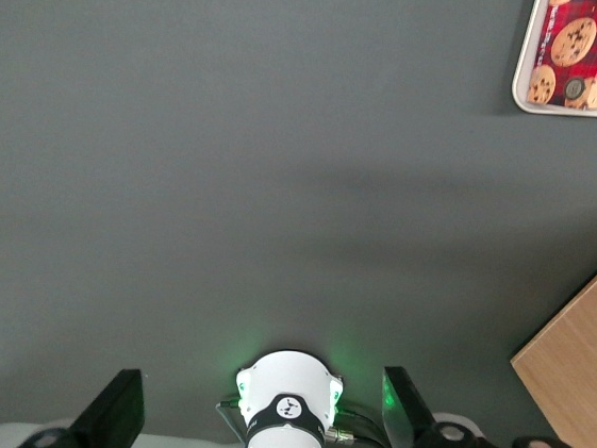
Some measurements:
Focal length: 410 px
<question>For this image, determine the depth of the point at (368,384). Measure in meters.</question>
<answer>0.734 meters.</answer>
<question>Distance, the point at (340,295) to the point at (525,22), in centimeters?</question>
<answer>43.2 centimeters.</answer>
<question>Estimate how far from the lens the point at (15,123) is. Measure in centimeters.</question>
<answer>55.6 centimeters.</answer>
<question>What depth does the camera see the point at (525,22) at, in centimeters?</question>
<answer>48.9 centimeters.</answer>
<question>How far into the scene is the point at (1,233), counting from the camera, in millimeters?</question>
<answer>629 millimeters.</answer>
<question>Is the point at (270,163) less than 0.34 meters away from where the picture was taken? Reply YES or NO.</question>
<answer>NO.</answer>
